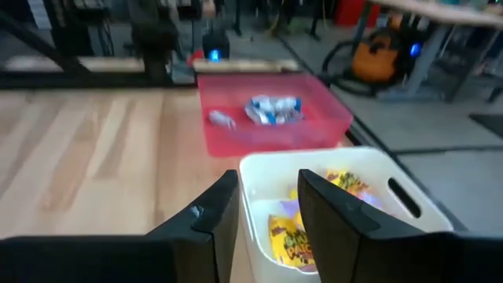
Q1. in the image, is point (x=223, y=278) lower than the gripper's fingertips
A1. yes

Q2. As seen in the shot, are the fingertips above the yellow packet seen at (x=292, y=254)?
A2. yes

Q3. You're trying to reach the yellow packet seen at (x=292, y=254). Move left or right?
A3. right

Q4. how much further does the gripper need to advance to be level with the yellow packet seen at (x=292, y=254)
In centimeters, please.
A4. 11.7 centimeters

